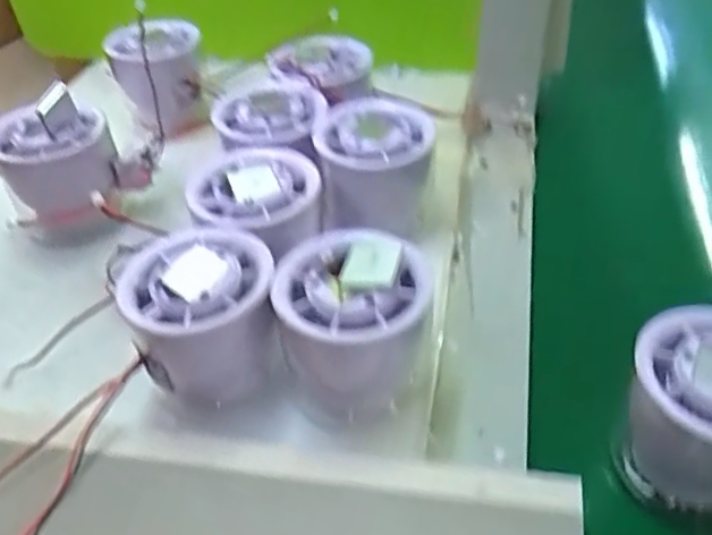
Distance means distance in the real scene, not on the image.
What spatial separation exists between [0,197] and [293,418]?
24.0 cm

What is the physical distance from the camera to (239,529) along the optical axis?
23.7 centimetres

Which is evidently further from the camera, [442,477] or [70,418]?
[70,418]

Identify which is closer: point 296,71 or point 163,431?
point 163,431

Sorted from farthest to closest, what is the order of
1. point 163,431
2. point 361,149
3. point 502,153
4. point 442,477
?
point 502,153, point 361,149, point 163,431, point 442,477

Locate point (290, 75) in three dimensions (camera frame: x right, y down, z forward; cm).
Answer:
(-3.4, -10.2, 37.1)

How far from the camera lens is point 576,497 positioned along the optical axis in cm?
22.7

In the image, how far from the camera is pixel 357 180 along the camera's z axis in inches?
12.66

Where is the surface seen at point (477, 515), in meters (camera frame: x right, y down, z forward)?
(0.040, 0.081, 0.229)

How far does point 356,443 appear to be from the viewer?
25.7 cm

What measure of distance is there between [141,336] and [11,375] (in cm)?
8.7

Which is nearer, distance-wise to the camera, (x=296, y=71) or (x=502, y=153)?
(x=296, y=71)

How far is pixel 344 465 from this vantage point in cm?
24.7

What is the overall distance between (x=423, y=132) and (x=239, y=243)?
11.0 centimetres

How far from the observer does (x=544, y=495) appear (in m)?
0.229

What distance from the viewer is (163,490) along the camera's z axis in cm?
24.6

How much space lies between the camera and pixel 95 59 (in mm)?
522

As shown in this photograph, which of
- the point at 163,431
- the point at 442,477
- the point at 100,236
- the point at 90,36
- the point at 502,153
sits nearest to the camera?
the point at 442,477

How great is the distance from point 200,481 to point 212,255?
0.081 metres

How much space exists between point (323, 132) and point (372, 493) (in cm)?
17.3

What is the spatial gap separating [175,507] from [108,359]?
0.266 feet

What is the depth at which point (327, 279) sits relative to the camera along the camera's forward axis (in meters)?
0.254

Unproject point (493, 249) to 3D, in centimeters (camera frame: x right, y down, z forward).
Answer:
(7.3, -0.9, 37.0)
